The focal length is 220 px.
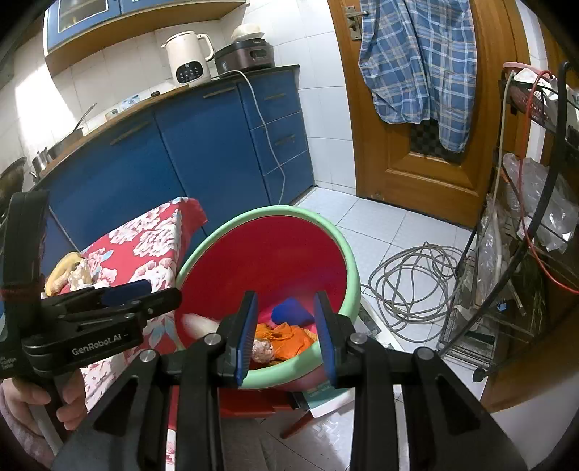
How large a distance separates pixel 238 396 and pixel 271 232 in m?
0.25

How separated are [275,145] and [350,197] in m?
0.54

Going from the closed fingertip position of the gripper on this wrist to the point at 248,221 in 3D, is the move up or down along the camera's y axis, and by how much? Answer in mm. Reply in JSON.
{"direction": "up", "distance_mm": 66}

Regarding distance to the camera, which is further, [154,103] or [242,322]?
[154,103]

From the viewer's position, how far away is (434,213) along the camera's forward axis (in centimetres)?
95.6

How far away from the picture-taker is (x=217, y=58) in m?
0.86

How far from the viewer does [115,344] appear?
86 millimetres

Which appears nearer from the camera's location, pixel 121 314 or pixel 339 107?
pixel 121 314

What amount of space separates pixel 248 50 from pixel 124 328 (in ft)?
4.09

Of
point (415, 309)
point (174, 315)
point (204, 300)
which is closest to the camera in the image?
point (174, 315)

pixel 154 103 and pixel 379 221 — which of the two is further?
pixel 379 221

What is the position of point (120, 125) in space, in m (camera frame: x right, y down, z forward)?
(-0.536, -0.367, 0.490)

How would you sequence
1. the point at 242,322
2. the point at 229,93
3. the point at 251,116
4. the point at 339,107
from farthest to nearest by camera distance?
the point at 339,107 → the point at 251,116 → the point at 229,93 → the point at 242,322

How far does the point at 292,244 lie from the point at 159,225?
9.98 inches

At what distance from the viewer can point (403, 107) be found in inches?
27.81

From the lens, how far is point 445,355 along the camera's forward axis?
0.52 metres

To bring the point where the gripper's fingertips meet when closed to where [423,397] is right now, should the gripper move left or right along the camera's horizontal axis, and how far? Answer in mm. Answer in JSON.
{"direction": "right", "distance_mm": 42}

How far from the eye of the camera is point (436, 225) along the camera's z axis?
94.6 cm

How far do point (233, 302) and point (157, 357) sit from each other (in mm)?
348

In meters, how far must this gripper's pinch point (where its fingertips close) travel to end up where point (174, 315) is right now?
0.17

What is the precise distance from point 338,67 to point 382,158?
505 mm

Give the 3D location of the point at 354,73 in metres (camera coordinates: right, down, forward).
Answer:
(0.300, -0.747, 0.759)

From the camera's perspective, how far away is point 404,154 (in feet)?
2.91

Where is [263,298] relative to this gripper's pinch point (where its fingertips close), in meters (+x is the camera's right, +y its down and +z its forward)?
(-0.052, 0.084, 0.319)

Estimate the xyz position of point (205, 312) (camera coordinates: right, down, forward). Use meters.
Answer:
(-0.134, 0.118, 0.331)

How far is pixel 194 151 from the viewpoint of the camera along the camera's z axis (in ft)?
2.43

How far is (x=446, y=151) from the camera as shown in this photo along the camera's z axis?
0.73m
